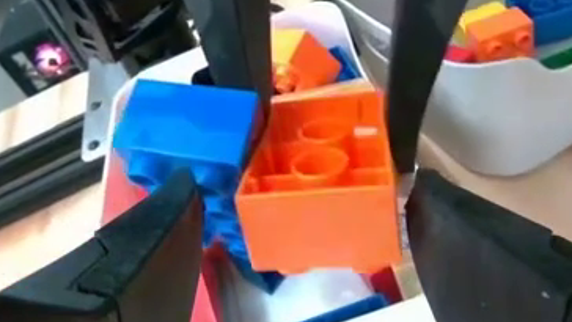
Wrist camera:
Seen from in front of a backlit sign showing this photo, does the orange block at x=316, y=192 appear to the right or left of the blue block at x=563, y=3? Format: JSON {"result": "left"}
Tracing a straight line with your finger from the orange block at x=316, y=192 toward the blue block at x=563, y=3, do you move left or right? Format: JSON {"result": "right"}
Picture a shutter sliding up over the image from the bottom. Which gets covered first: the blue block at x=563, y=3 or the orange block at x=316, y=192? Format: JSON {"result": "the orange block"}
